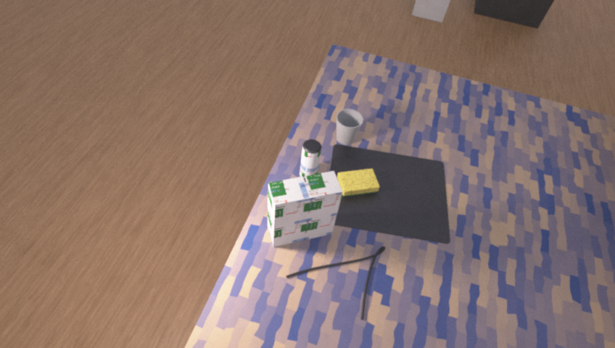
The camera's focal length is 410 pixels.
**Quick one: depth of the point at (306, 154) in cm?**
114.6cm

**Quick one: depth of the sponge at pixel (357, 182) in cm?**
121.3cm

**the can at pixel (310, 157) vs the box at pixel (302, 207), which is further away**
the can

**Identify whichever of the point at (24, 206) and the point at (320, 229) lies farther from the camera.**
the point at (24, 206)

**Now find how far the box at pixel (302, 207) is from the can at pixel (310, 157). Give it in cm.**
21.3cm

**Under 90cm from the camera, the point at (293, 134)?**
no

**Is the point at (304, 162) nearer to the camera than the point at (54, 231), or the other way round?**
the point at (304, 162)

